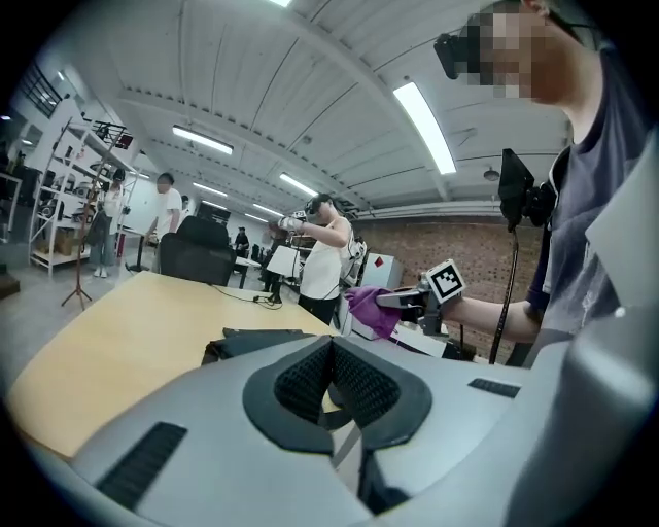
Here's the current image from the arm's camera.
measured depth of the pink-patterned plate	Not in frame.
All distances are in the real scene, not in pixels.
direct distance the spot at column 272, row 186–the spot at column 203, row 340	15.3 ft.
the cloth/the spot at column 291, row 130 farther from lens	The spot at column 291, row 130.
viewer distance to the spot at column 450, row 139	4.2 ft.
